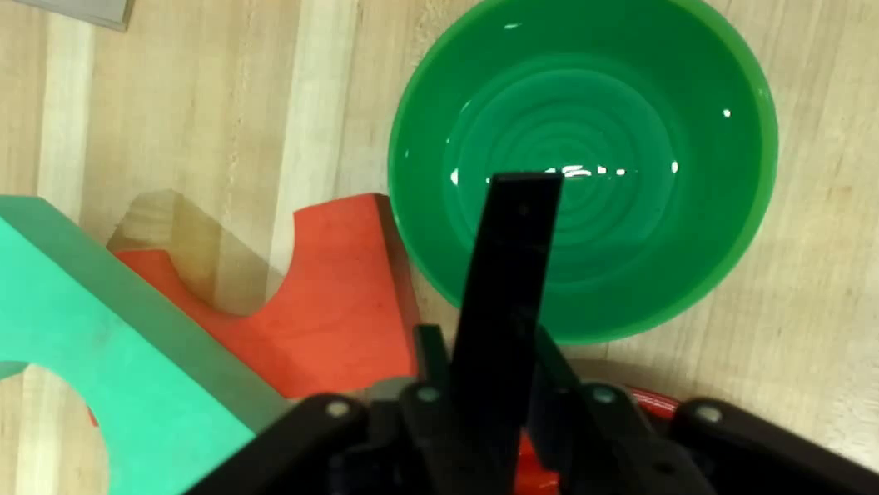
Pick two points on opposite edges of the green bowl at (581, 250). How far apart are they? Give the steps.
True size ≈ 12.2 cm
Edge pixels: (389, 172), (775, 172)
Apparent size = 775 - 389 = 386 px
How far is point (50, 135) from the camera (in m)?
0.313
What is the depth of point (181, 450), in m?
0.224
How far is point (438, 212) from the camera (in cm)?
23.2
